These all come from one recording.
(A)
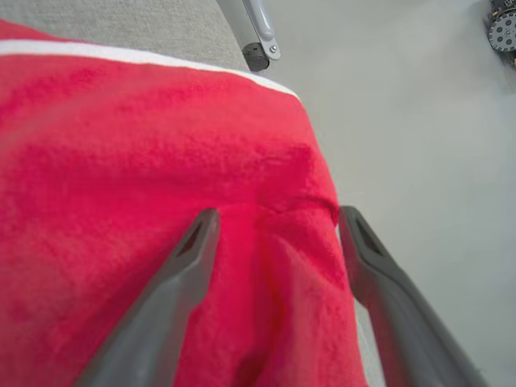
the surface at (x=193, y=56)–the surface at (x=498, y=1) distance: 2.50 m
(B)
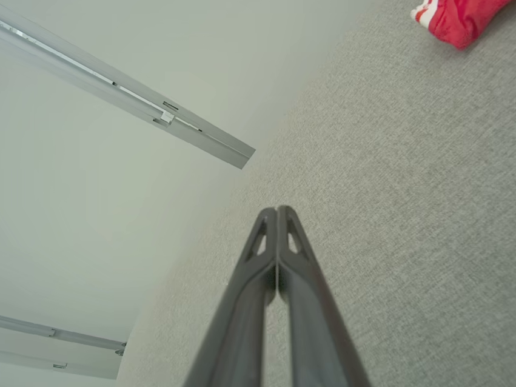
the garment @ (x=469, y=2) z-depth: 0.17 m
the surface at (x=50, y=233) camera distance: 0.90 m
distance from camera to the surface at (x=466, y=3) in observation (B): 0.17 m
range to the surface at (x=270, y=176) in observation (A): 0.15 m
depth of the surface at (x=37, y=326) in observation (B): 1.15 m
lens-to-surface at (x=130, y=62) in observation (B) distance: 0.64 m
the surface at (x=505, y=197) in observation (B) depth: 0.14 m
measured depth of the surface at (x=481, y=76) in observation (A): 1.62 m
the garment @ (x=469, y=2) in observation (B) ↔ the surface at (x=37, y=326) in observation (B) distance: 1.52 m
